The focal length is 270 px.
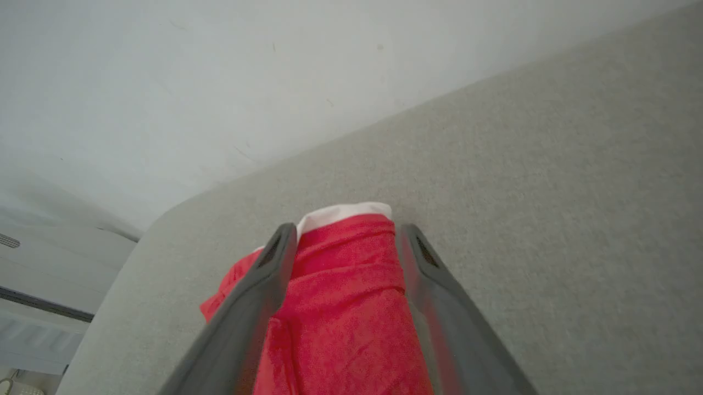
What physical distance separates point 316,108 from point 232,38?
172 millimetres

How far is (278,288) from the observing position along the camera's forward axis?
86mm

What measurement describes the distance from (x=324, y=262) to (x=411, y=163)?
0.474ft

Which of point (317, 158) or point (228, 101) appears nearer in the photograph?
point (317, 158)

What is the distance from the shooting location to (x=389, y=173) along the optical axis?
0.922ft

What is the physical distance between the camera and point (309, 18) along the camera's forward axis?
0.394m

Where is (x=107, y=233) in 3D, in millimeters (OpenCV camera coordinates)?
(-950, 64, 1014)

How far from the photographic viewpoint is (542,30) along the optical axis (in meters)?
0.369

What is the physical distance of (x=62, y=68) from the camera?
0.495m

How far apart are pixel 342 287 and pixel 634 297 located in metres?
0.156

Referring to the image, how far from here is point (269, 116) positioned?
53.9cm

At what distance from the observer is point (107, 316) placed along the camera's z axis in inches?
18.75

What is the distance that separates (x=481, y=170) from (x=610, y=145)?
0.275 ft

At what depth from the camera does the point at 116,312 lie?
458 millimetres

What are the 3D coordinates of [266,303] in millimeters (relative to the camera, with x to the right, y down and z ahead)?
(-25, 25, 78)

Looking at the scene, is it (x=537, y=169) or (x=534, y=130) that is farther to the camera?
(x=534, y=130)

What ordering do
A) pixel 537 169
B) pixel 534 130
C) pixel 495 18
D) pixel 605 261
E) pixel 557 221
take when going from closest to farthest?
pixel 605 261, pixel 557 221, pixel 537 169, pixel 534 130, pixel 495 18

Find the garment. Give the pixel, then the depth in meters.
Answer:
(340, 308), 0.172 meters
